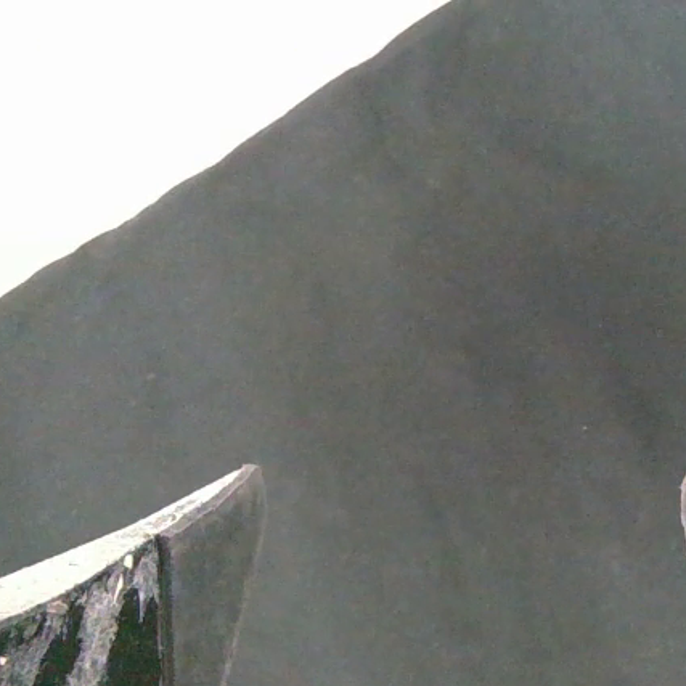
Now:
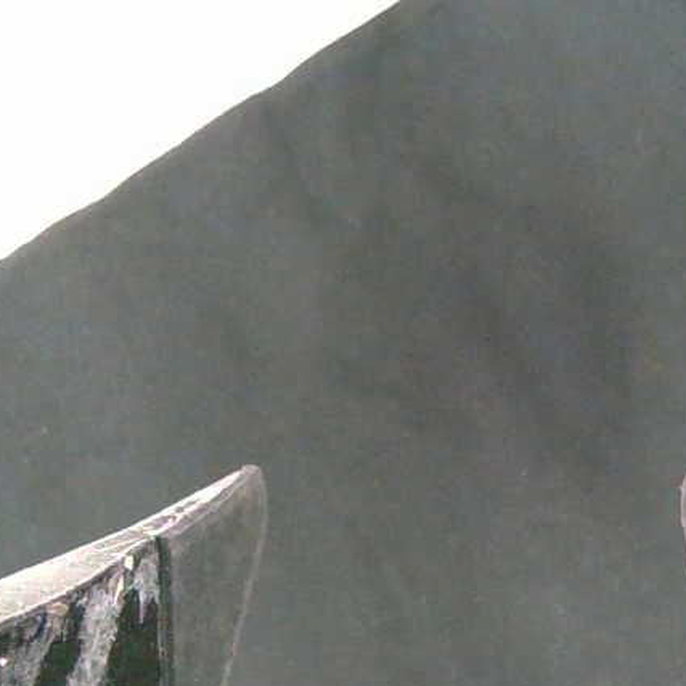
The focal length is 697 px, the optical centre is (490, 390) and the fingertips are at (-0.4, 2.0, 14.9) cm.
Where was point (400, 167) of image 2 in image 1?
[478, 133]
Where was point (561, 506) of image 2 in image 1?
[621, 463]
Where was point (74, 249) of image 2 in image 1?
[188, 211]
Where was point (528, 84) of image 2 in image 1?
[601, 51]
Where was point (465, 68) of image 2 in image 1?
[542, 36]
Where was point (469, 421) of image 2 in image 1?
[533, 376]
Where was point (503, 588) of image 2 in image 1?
[561, 543]
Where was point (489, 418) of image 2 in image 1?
[552, 373]
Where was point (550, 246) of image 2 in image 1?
[618, 208]
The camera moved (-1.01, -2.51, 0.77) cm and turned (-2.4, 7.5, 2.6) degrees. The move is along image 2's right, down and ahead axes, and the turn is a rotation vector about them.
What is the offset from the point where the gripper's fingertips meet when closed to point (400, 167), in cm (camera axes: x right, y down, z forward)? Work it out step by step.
Same point in image 1: (478, 133)
Lens distortion: small
Without the rotation = (478, 133) rotated by (2.4, -7.5, -2.6) degrees = (372, 99)
Disparity in y = 99 - 167 = -68 px
Pixels from centre = 99 - 390 = -291 px
Depth = (focal length · move down - pixels from centre · move ahead) / disparity = (697 · (-2.51) - (-291) · 0.77) / (-68) = (-1749.47 - (-224.07)) / (-68) = -1525.4 / (-68) = 22.4 cm
Right of the camera = (x - centre x) · depth / focal length = (400 - 490) · 22.4 / 697 = -2.9 cm
Down from the camera = (y - centre y) · depth / focal length = (167 - 390) · 22.4 / 697 = -7.2 cm
Offset = (right, down, depth) - fingertips = (-2.9, -7.2, 22.4) - (-0.4, 2.0, 14.9) = (-2.5, -9.2, 7.5) cm
Is that point where the fingertips would close? no
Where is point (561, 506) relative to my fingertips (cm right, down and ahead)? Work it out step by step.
Same point in image 1: (621, 463)
Lens distortion: small
Without the rotation = (621, 463) rotated by (2.4, -7.5, -2.6) degrees = (530, 429)
Disparity in y = 429 - 506 = -77 px
Pixels from centre = 429 - 390 = 39 px
Depth = (focal length · move down - pixels from centre · move ahead) / disparity = (697 · (-2.51) - 39 · 0.77) / (-77) = (-1749.47 - 30.03) / (-77) = -1779.5 / (-77) = 23.1 cm
Right of the camera = (x - centre x) · depth / focal length = (561 - 490) · 23.1 / 697 = 2.4 cm
Down from the camera = (y - centre y) · depth / focal length = (506 - 390) · 23.1 / 697 = 3.8 cm
Offset = (right, down, depth) - fingertips = (2.4, 3.8, 23.1) - (-0.4, 2.0, 14.9) = (2.8, 1.8, 8.2) cm
Is that point where the fingertips would close? no
